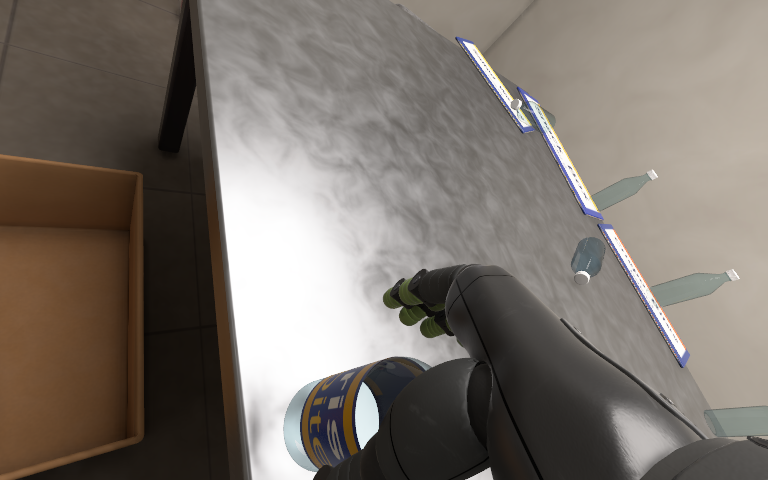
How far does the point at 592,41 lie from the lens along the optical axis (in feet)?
7.24

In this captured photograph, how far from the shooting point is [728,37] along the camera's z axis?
171.7 cm

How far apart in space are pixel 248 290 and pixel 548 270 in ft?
2.19

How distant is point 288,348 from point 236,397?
59mm

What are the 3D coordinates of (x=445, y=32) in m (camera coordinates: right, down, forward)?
(0.483, -1.629, 2.568)

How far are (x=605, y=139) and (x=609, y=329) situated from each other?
1.82m

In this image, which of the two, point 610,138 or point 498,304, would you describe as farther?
point 610,138

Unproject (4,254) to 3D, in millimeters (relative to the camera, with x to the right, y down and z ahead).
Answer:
(-865, 33, 746)

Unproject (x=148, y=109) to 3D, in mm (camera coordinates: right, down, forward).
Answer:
(-811, -449, 1127)

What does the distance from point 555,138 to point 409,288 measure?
4.641 feet

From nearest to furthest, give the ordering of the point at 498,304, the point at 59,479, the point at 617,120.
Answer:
the point at 498,304 < the point at 59,479 < the point at 617,120

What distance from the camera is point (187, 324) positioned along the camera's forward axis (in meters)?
0.91

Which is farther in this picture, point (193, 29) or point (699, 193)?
point (699, 193)

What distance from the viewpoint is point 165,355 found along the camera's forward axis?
84.7 cm

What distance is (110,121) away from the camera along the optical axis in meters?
1.03

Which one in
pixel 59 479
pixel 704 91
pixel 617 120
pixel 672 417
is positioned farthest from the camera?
pixel 617 120

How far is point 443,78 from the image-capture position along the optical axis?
909mm

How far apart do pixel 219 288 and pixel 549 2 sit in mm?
3111

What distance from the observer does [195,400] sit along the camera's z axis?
2.761 ft

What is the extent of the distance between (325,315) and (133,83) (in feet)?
4.21

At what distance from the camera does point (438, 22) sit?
247.5 cm

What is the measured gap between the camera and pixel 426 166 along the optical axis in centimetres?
63.5

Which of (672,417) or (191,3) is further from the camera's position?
(191,3)
